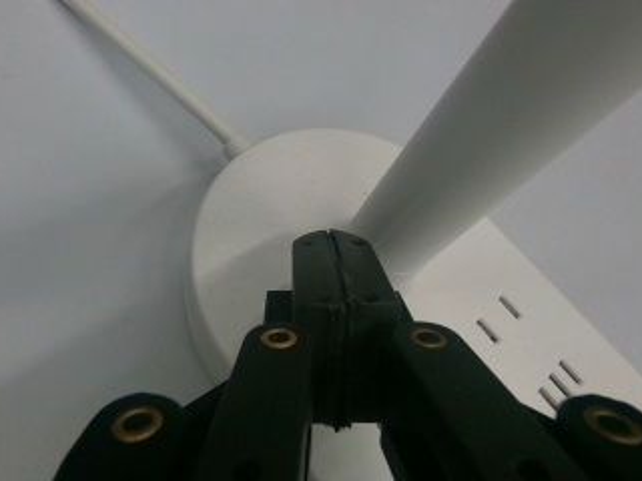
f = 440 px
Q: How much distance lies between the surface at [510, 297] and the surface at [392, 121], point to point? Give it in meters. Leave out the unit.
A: 0.104
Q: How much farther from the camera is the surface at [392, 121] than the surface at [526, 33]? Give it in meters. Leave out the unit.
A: 0.145
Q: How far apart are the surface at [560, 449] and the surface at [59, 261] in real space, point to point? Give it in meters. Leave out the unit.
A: 0.132
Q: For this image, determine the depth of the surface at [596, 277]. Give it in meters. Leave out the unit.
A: 0.201
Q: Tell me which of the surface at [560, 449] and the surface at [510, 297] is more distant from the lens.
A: surface at [510, 297]
